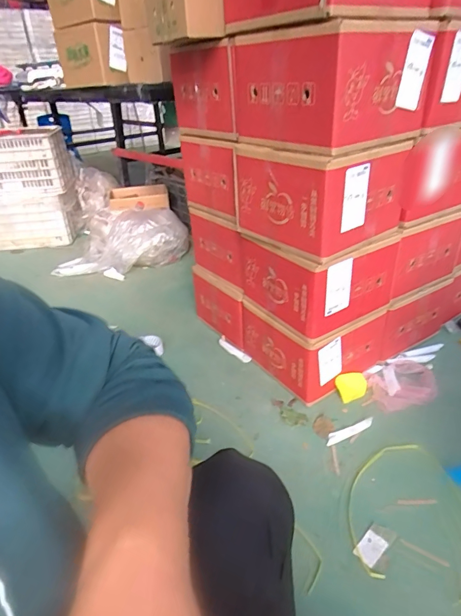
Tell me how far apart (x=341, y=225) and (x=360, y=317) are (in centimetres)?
29.4

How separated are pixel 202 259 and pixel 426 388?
782 millimetres

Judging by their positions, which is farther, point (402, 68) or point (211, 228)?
point (211, 228)

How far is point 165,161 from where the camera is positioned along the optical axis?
203.7 centimetres

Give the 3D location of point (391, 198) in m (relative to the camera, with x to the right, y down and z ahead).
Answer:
(0.372, -0.254, 0.912)

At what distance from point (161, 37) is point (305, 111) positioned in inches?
17.99

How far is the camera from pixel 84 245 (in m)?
2.08

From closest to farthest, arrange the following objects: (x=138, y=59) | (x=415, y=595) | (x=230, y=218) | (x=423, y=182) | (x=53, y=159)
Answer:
(x=415, y=595)
(x=423, y=182)
(x=230, y=218)
(x=138, y=59)
(x=53, y=159)

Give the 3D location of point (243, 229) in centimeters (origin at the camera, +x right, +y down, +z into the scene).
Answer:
(3.4, -20.7, 103.9)

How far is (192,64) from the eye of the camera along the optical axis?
1.03 m

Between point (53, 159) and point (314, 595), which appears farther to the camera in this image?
point (53, 159)

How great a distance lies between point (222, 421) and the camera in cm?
102.0

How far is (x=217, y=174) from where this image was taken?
109.5 cm

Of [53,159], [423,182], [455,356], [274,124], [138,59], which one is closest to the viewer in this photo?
[274,124]

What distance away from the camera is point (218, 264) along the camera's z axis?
1247mm

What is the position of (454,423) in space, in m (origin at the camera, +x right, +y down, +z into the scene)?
(0.556, 0.288, 0.981)

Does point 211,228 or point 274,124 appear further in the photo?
point 211,228

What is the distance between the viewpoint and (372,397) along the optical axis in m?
1.08

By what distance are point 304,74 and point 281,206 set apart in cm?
25.4

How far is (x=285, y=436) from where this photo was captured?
0.99 metres

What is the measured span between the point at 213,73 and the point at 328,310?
0.64 m

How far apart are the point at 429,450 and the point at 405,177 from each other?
0.64 metres

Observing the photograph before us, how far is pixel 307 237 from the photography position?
84.5 cm
